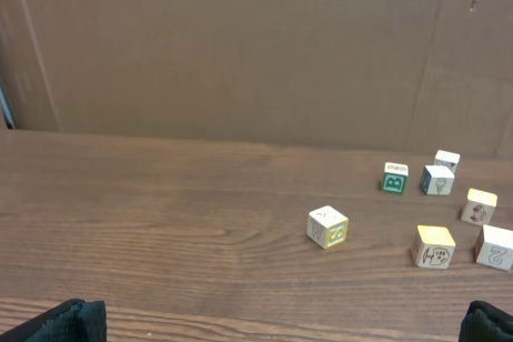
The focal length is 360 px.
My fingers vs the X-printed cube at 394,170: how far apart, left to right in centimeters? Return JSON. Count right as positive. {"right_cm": 16.7}
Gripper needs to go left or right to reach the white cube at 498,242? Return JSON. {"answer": "right"}
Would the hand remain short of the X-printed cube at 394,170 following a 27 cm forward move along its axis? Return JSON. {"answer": true}
